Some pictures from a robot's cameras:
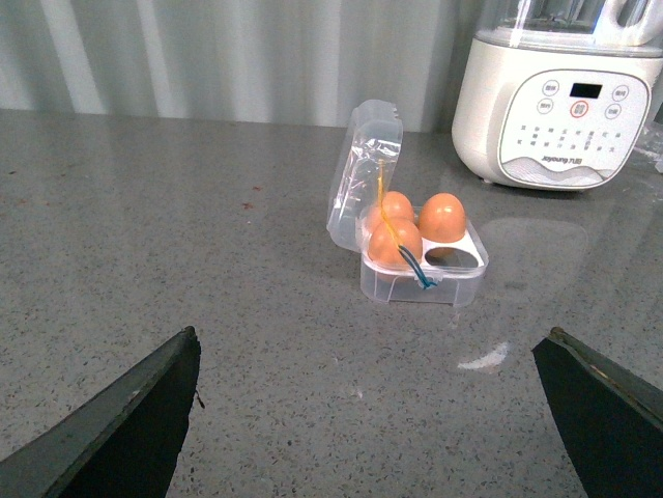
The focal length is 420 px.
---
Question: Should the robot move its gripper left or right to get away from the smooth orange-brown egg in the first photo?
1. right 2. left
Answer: 2. left

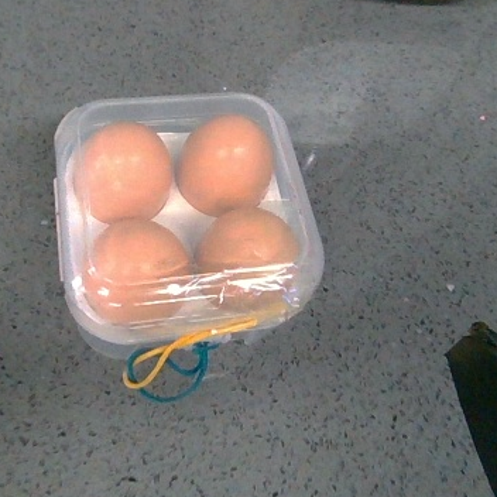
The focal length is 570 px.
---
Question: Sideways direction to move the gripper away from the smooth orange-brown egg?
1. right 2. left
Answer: 1. right

